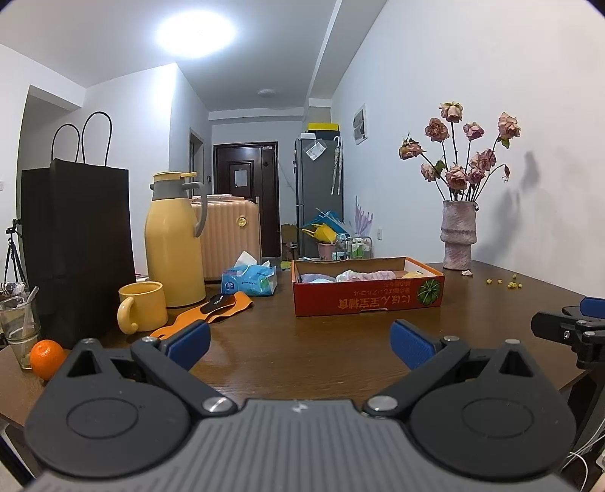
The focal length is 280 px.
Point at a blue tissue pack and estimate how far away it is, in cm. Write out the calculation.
Position in the image: (250, 280)
Opposite edges: (221, 278), (276, 281)
Size in pixels = √((276 − 221)² + (281 − 278)²) = 55 px
Physical size ≈ 13.6 cm
Distance from the camera = focal length × physical size ÷ size in pixels = 280 × 13.6 ÷ 55 = 69.2 cm
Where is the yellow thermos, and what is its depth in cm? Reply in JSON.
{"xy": [172, 242], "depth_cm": 57.0}
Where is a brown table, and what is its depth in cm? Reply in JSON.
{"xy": [303, 352], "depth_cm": 40.6}
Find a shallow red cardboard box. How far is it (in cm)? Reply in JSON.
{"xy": [369, 299], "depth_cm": 54.1}
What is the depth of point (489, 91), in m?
0.781
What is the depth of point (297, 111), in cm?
444.4
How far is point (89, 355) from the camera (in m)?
0.073
